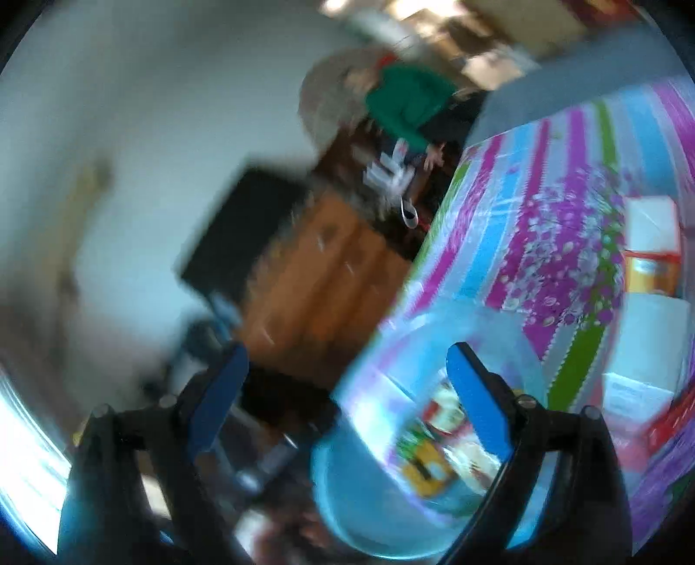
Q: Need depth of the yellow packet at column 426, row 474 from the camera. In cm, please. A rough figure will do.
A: 29 centimetres
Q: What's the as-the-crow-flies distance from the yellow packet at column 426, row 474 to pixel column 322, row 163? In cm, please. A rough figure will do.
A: 167 centimetres
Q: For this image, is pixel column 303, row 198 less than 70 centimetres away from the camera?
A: Nope
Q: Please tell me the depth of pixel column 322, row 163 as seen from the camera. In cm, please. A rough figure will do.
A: 160 centimetres
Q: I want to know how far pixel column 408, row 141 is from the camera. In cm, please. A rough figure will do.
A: 141 centimetres
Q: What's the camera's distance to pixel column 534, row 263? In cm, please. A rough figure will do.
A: 38 centimetres
